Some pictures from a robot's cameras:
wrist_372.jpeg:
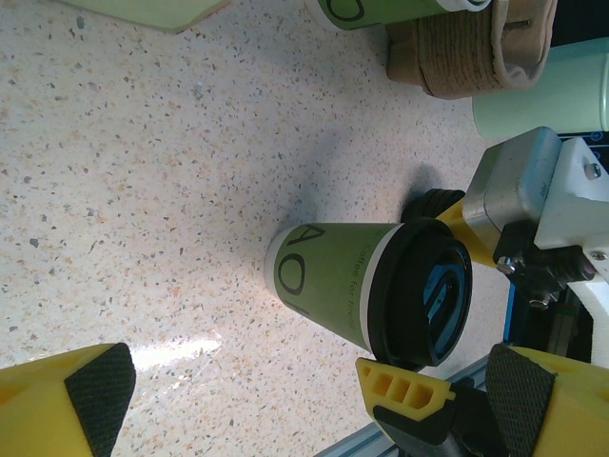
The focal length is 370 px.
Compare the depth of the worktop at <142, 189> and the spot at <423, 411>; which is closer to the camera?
spot at <423, 411>
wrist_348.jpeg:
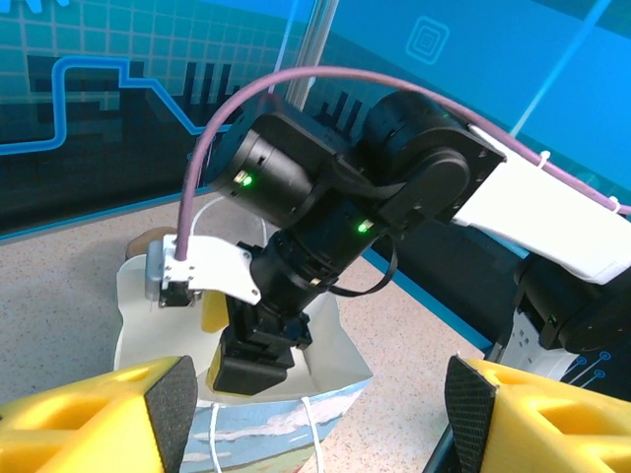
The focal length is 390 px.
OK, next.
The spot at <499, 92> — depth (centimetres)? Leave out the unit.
72.2
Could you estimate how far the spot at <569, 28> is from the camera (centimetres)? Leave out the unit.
63.2
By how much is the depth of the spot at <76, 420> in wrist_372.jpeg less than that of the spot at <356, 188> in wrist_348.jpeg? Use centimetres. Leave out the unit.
15.6
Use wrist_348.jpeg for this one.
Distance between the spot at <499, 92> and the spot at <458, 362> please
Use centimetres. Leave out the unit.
77.0
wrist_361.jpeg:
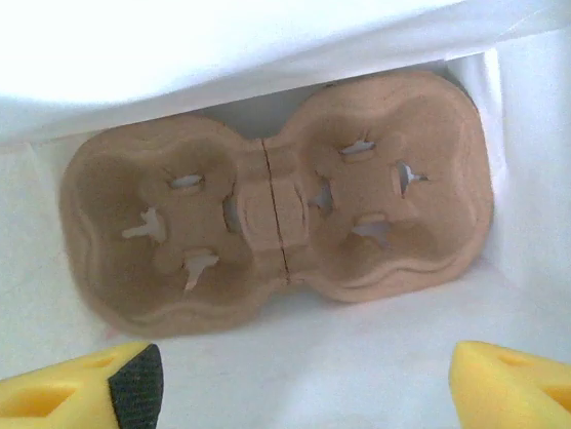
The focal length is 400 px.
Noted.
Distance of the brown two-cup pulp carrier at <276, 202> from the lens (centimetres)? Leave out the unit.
19.6
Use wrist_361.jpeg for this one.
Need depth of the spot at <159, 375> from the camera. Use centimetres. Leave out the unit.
9.3
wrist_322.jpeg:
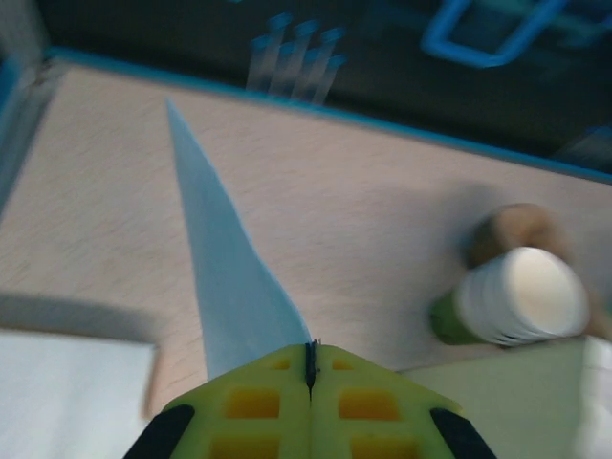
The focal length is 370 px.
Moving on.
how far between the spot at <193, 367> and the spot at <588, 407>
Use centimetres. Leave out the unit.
34.9
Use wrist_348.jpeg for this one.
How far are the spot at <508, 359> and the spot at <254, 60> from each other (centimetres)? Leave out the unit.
75.3
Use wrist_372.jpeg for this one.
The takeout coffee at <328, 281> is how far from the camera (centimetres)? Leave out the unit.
21.2
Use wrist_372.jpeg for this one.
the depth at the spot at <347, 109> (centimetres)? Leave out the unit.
31.2
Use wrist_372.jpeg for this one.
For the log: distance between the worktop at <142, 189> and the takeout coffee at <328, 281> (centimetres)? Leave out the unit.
11.5
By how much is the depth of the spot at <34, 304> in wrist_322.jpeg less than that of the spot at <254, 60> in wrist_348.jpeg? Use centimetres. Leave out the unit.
45.1
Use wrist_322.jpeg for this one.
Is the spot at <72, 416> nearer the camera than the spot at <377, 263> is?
yes
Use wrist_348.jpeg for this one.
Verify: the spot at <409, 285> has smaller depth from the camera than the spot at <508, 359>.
no
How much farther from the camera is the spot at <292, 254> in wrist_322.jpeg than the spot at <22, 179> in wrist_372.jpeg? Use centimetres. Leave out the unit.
33.0
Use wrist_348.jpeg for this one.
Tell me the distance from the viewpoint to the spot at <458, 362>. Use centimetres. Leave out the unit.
8.7
